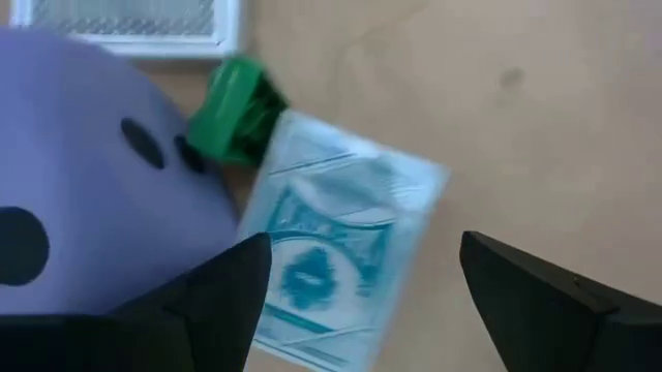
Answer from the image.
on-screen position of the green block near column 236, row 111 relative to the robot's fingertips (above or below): Above.
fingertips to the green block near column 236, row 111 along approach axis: 2 centimetres.
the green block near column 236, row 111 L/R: Left.
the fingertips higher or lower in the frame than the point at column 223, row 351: Higher.
